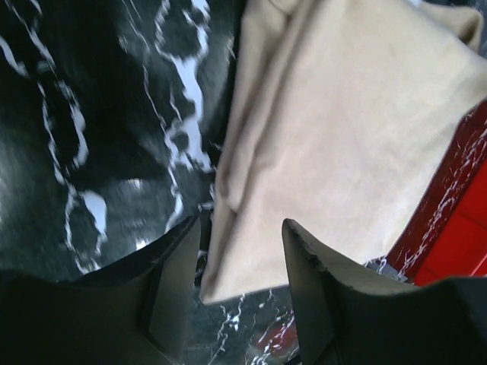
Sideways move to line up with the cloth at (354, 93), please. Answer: 6.6 cm to the right
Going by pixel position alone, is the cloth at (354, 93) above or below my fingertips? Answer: above
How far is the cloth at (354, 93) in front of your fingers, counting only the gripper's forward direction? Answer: 7.3 cm
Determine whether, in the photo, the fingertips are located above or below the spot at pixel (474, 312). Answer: above
